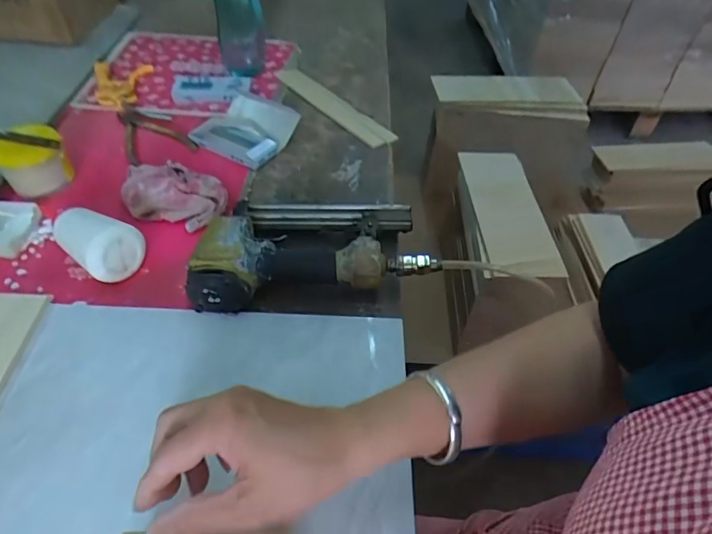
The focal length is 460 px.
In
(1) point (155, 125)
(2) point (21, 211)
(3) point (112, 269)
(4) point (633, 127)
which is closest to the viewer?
(3) point (112, 269)

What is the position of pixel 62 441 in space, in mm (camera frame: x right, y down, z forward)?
(-242, 144, 382)

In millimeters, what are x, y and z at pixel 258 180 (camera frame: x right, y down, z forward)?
(-134, -120, 637)

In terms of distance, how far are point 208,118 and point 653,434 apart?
0.73 metres

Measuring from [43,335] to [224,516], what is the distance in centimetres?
30.0

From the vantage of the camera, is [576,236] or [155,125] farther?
[576,236]

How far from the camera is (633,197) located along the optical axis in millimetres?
987

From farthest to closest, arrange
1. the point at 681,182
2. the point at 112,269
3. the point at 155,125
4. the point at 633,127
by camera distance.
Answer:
1. the point at 633,127
2. the point at 681,182
3. the point at 155,125
4. the point at 112,269

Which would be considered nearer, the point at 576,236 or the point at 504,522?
the point at 504,522

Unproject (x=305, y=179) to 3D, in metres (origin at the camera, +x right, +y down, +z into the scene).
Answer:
(-0.069, -0.121, 0.639)

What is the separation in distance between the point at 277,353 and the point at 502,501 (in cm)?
30.7

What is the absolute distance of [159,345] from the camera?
1.437 feet

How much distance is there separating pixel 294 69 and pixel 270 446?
2.454 feet

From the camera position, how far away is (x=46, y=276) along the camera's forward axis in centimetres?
52.7

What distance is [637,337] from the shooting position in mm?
252

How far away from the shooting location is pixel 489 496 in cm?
52.0

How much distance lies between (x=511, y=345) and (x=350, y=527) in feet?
0.58

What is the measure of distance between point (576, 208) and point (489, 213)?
1.783 ft

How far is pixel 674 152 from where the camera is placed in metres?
1.02

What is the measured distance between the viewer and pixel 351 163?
66.3 centimetres

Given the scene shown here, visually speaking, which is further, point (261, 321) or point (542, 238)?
point (542, 238)

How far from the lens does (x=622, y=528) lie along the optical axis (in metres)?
0.18

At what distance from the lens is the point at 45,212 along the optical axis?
0.56 metres
